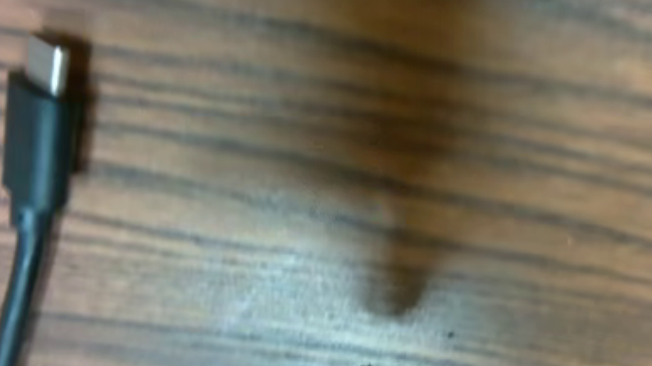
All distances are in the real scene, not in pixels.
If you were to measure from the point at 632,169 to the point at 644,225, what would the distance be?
0.039 ft

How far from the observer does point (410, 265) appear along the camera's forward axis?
0.104 m

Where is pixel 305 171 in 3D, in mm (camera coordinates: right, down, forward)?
(-3, -2, 99)

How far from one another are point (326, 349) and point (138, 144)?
5.5 cm

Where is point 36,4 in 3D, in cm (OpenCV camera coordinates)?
(-4.5, -2.8, 9.3)

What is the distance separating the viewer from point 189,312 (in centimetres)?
11.5

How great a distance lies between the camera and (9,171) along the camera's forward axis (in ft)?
0.329

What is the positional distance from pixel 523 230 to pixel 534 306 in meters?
0.018

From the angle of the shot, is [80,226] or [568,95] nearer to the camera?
[568,95]

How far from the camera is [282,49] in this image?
9.0cm

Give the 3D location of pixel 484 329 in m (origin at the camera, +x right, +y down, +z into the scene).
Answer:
(0.033, 0.030, 0.108)

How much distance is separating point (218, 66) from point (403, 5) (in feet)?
0.104

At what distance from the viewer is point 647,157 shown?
89mm

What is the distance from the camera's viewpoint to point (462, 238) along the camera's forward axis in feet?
0.329

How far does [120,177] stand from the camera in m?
0.104

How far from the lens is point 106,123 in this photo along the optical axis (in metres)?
0.100

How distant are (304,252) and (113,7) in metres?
0.052

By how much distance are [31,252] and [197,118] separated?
0.043 m

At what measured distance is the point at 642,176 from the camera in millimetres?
91
